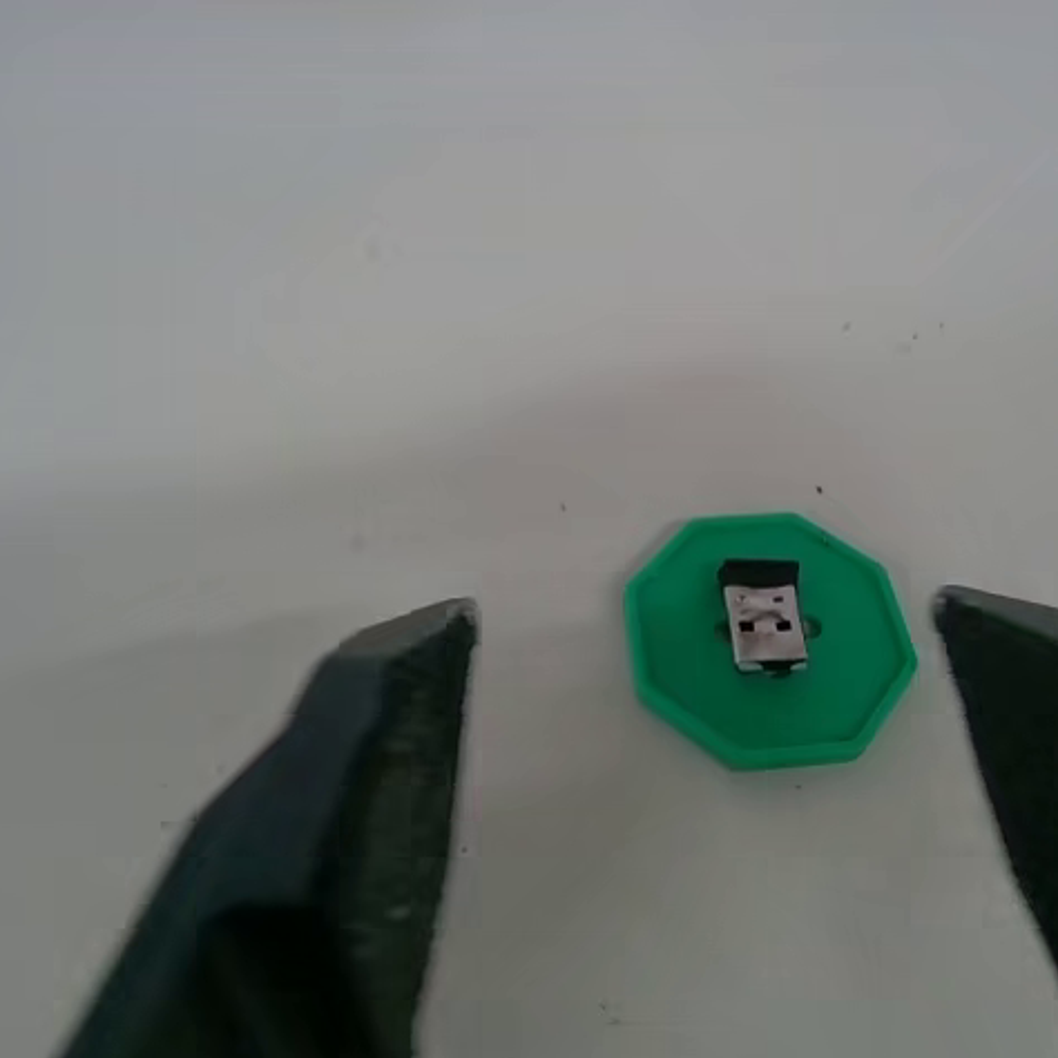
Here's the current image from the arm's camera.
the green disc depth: 14.2 cm
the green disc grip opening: 4.8 cm
